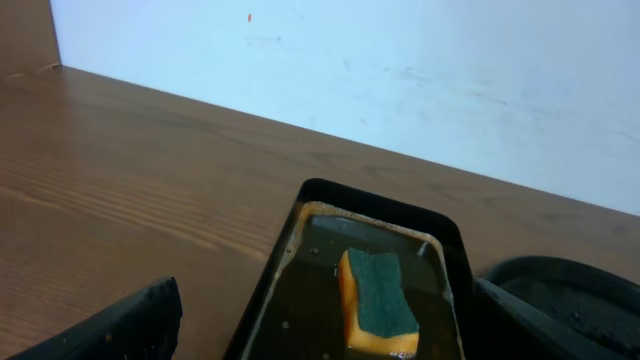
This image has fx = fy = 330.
<question>What distance separates point x=514, y=30 from point x=386, y=21? Answer in inches.</question>
<answer>7.6 inches</answer>
<question>nearer the camera? point x=379, y=286 or point x=514, y=30</question>
<answer>point x=379, y=286</answer>
<question>In this picture, how far from the camera is point x=386, y=21? Answer in inches.</question>
<answer>19.8 inches</answer>
<question>What's the as-the-crow-flies distance from point x=424, y=122 to point x=410, y=248? Answer in inches.</question>
<answer>11.3 inches</answer>
<question>How far away from the viewer does point x=424, y=122 sit? Answer in inches.</question>
<answer>22.7 inches</answer>
<question>how far between point x=379, y=286 and point x=544, y=101
Answer in inches.</question>
<answer>18.4 inches</answer>
